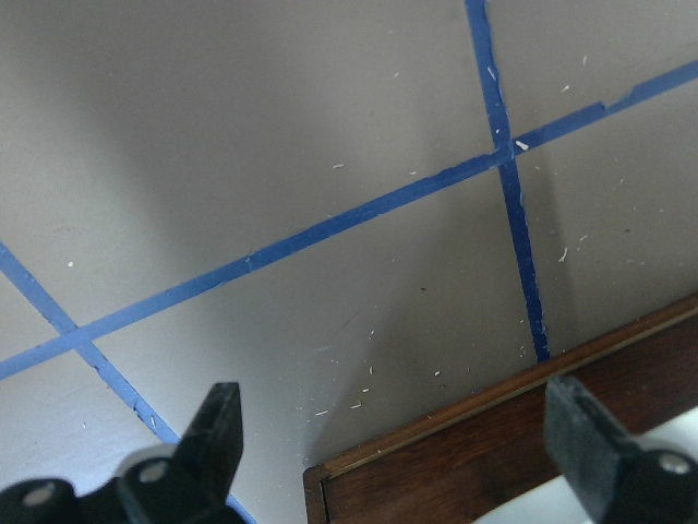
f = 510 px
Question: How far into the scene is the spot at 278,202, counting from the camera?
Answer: 0.25 m

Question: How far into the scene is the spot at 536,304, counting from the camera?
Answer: 0.32 m

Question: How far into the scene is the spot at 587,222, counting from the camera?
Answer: 0.29 m

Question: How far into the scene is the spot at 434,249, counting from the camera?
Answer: 0.28 m

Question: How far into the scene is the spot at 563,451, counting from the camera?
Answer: 0.13 m

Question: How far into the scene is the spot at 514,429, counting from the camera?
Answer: 0.31 m

